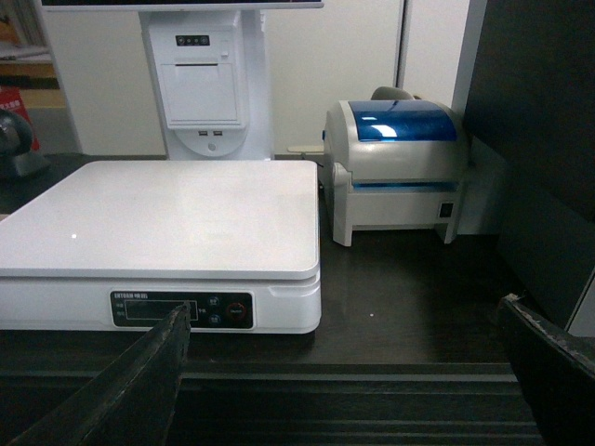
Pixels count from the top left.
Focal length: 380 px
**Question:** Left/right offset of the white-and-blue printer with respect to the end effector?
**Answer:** 9.8 centimeters right

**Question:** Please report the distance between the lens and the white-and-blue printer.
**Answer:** about 46.3 centimeters

